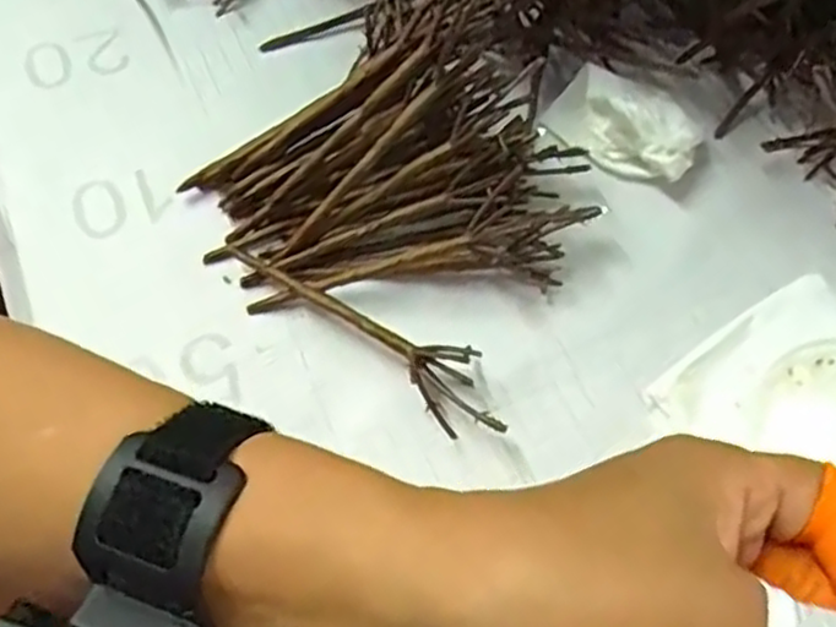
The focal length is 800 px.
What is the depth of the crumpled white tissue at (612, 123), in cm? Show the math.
Edge pixels: (568, 85), (691, 166)
Physical span ≈ 7.0 cm
Span in pixels = √((691 - 568)² + (166 - 85)²) = 147 px
Distance = focal length × physical span / span in pixels = 800 × 7.0 / 147 = 38.1 cm
